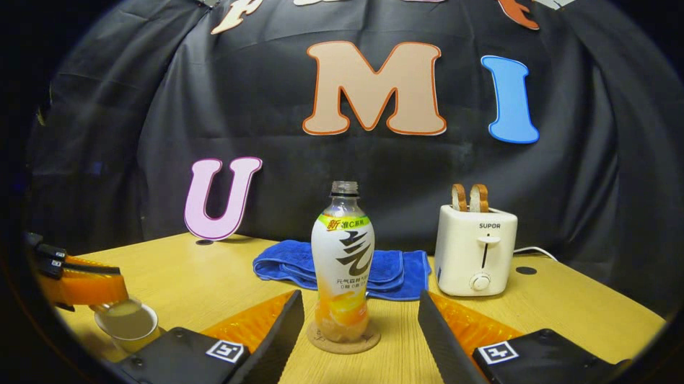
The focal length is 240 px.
### So how far away from us is the toaster @ (x=476, y=251) in this picture in centimetres?
29.9 cm

### Guess how far the point at (x=243, y=192) is from the lens. I need it in centimetres.
63.6 cm

### What's the camera depth reading for the point at (x=414, y=91) in centimetres?
52.4 cm

### From the camera, how far is the point at (x=470, y=356) in centimetres?
6.0 cm

### Estimate how far from the lens the point at (x=237, y=153) is. I need it in centimetres.
65.0 cm

### How much distance separates the camera from the point at (x=346, y=349) in centimetres?
18.6 cm

### Between the point at (x=414, y=91) and the toaster @ (x=476, y=251), what's the distance in centimetres?
45.7 cm

